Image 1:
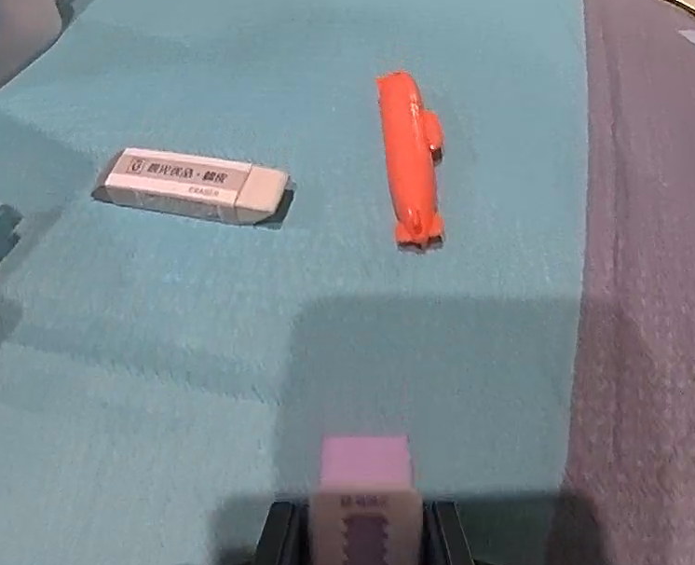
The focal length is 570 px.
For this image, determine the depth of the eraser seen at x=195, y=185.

6.3 in

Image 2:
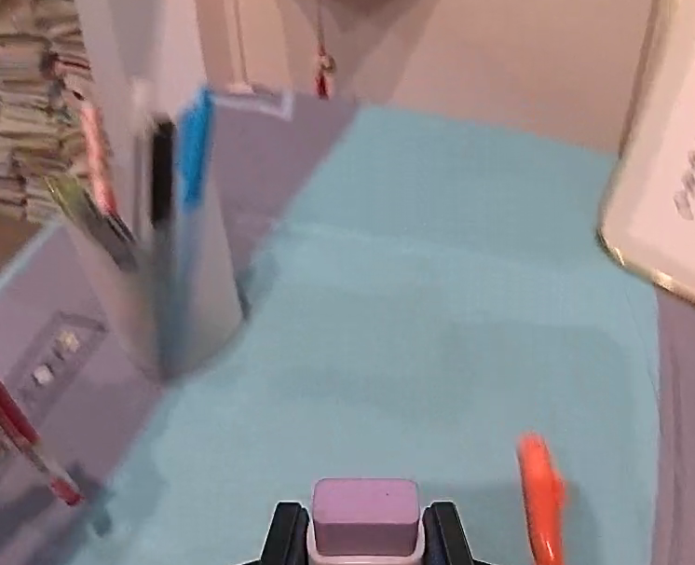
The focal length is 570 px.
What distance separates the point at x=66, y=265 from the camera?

14.4 in

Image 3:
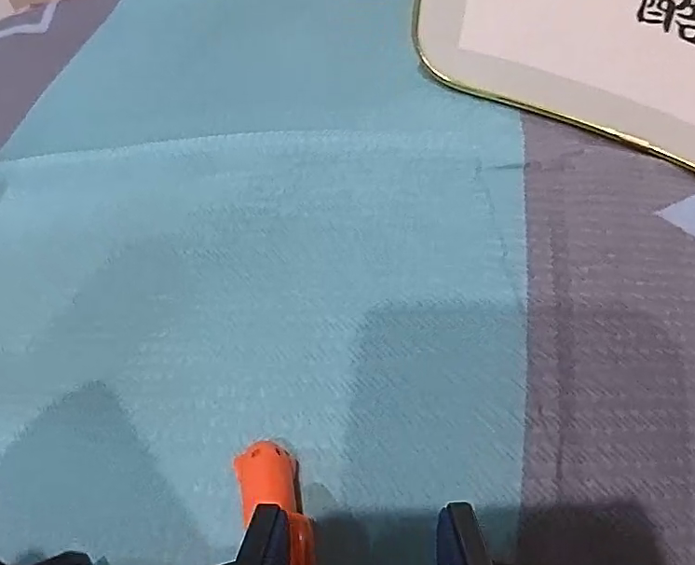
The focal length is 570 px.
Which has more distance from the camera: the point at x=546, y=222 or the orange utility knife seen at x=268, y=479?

The point at x=546, y=222

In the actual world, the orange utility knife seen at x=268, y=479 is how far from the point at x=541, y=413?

2.9 in

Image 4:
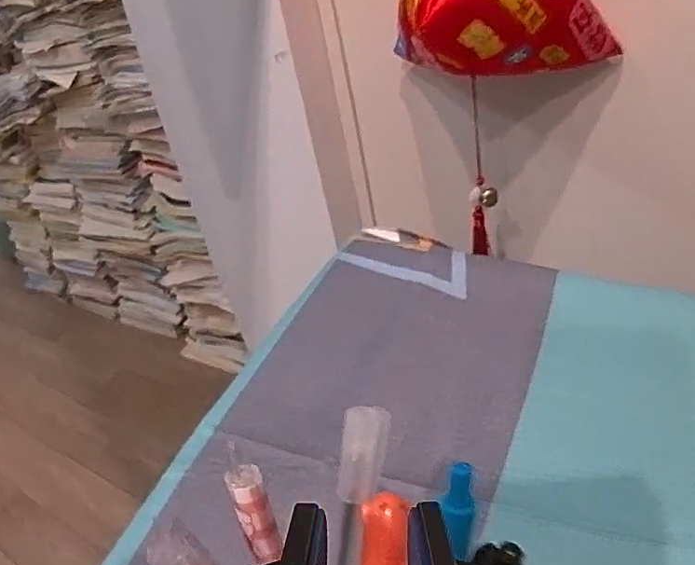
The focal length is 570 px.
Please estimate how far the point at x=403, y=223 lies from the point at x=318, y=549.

24.7 in

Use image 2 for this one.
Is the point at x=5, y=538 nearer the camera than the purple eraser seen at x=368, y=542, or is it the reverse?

The purple eraser seen at x=368, y=542

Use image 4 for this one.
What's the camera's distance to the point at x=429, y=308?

15.0 in

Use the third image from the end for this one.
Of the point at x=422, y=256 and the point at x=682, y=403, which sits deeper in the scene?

The point at x=422, y=256

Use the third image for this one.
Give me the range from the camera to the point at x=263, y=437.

5.9 in

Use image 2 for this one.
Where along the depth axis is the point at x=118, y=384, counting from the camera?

11.4 in

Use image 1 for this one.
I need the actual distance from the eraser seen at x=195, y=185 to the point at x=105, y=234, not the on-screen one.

1.3 in

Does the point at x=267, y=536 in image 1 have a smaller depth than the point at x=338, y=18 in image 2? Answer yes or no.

Yes

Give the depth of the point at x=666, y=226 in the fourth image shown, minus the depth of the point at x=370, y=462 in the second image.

10.9 in

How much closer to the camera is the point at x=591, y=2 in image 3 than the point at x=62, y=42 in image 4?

25.8 in

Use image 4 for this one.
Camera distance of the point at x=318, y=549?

3.8 in

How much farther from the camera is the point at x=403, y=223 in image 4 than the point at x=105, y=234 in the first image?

21.5 in

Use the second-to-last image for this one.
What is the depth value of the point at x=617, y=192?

7.3 in

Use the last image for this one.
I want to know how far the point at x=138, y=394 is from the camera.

44.4 in

